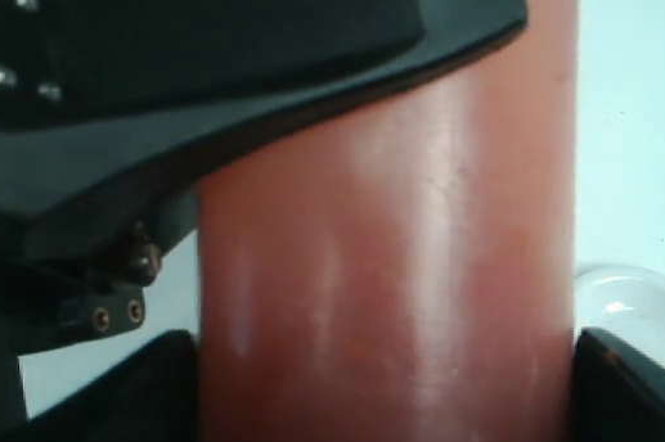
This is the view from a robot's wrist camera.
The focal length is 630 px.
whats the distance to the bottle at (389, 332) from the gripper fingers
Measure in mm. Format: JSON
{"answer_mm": 45}

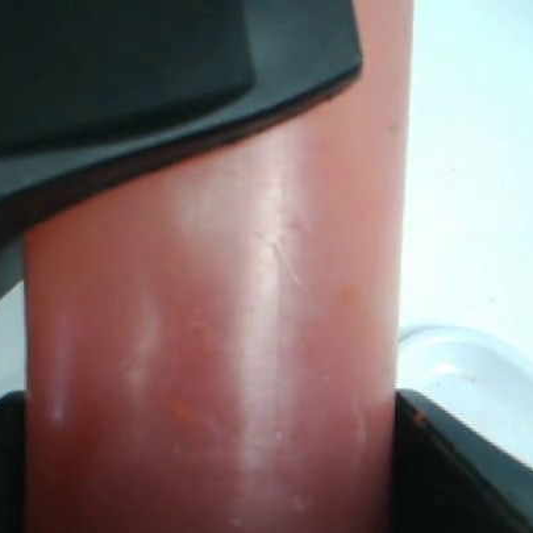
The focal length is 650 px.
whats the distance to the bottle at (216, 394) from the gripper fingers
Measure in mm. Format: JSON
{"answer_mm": 40}

